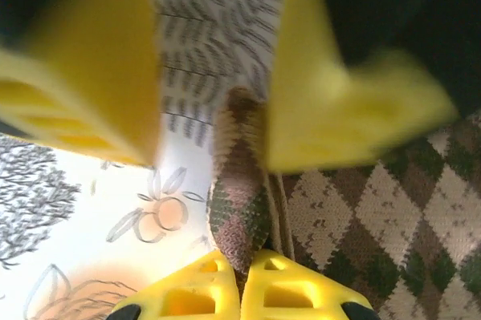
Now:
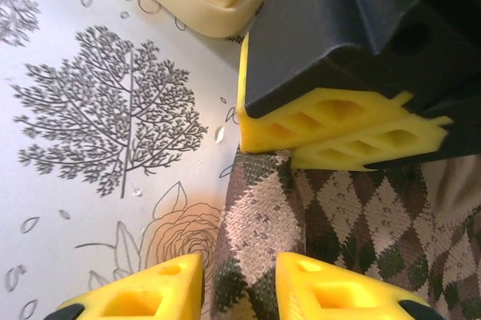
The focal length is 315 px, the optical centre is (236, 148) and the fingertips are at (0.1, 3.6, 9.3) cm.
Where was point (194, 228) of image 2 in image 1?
[86, 316]
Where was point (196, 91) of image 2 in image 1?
[54, 146]
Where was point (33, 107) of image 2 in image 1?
out of view
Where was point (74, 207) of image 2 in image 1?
out of view
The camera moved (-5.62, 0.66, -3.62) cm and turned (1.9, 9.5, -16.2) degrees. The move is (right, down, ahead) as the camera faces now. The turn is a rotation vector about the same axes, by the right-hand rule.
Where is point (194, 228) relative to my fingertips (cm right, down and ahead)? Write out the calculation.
In image 1: (86, 316)
Lens distortion: small
With the camera's turn undone = (86, 316) rotated by (-1.9, -9.5, 16.2) degrees = (-38, 287)
Disparity in x = -38 - 194 = -232 px
Pixels from centre = -38 - 236 = -274 px
Depth = (focal length * move right - pixels from centre * move ahead) / disparity = (315 * (-5.62) - (-274) * (-3.62)) / (-232) = (-1770.3 - 991.88) / (-232) = -2762.18 / (-232) = 11.9 cm
Right of the camera = (x - centre x) * depth / focal length = (194 - 236) * 11.9 / 315 = -1.6 cm
Down from the camera = (y - centre y) * depth / focal length = (228 - 148) * 11.9 / 315 = 3.0 cm
From the fingertips = (right, down, depth) - fingertips = (-1.6, 3.0, 11.9) - (0.1, 3.6, 9.3) = (-1.7, -0.6, 2.6) cm
Is that point where the fingertips would close? no
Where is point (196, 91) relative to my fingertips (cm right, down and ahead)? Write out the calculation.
In image 1: (54, 146)
Lens distortion: small
With the camera's turn undone = (54, 146) rotated by (-1.9, -9.5, 16.2) degrees = (-15, 92)
Disparity in x = -15 - 196 = -211 px
Pixels from centre = -15 - 236 = -251 px
Depth = (focal length * move right - pixels from centre * move ahead) / disparity = (315 * (-5.62) - (-251) * (-3.62)) / (-211) = (-1770.3 - 908.62) / (-211) = -2678.92 / (-211) = 12.7 cm
Right of the camera = (x - centre x) * depth / focal length = (196 - 236) * 12.7 / 315 = -1.6 cm
Down from the camera = (y - centre y) * depth / focal length = (91 - 148) * 12.7 / 315 = -2.3 cm
From the fingertips = (right, down, depth) - fingertips = (-1.6, -2.3, 12.7) - (0.1, 3.6, 9.3) = (-1.7, -5.9, 3.4) cm
Is that point where the fingertips would close? no
